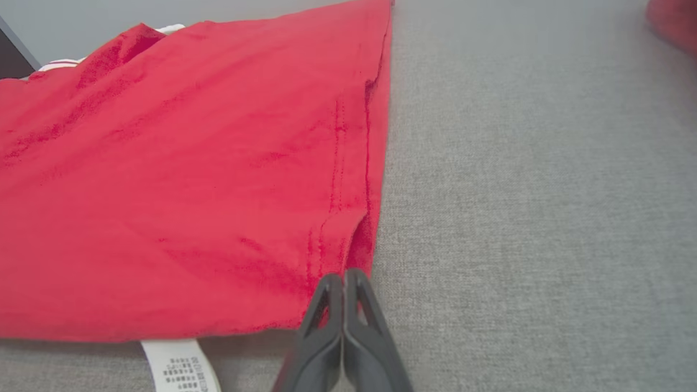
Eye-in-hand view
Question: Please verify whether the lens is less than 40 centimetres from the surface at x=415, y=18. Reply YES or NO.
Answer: YES

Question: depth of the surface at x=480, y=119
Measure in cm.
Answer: 19.5 centimetres

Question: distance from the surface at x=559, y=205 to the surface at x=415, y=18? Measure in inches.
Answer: 8.1 inches

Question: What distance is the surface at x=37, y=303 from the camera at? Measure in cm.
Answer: 15.2 centimetres

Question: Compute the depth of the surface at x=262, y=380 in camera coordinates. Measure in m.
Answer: 0.124 metres

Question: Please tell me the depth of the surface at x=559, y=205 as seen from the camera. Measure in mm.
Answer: 151 millimetres

